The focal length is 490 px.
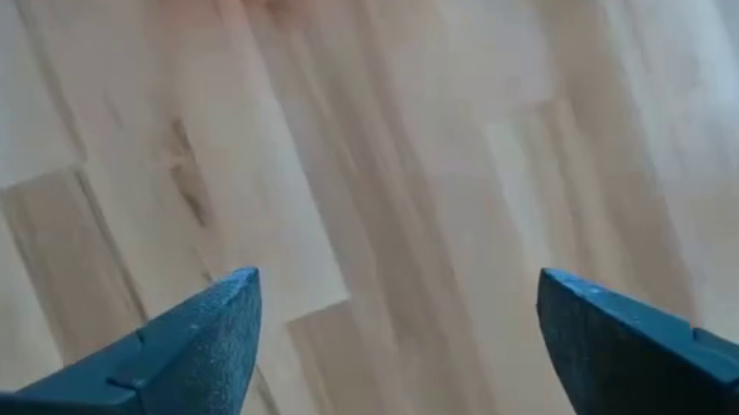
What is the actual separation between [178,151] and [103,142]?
0.110ft

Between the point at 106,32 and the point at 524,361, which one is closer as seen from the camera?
the point at 106,32

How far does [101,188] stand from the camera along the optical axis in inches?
8.52

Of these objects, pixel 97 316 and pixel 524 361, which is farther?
pixel 524 361

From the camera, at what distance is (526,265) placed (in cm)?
23.9

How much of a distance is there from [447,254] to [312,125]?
8.8cm

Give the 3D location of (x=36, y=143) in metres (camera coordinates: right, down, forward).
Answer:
(-0.148, -0.028, 0.213)

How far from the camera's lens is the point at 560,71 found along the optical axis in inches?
9.36

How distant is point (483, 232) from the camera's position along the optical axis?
0.776 ft

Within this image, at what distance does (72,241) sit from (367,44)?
0.530ft

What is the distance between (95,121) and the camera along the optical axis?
21.5cm

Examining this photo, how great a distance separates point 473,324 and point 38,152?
215 mm

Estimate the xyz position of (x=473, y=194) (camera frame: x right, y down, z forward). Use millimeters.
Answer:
(50, -6, 235)

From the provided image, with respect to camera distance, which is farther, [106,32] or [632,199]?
[632,199]

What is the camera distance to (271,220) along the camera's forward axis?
0.738 ft

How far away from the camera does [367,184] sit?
0.752 feet

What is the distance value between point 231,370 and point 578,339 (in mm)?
64

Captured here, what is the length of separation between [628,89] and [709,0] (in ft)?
0.205

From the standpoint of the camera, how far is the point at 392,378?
236 mm

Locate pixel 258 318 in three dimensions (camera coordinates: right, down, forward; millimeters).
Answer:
(-24, 24, 104)

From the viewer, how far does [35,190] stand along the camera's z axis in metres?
0.214
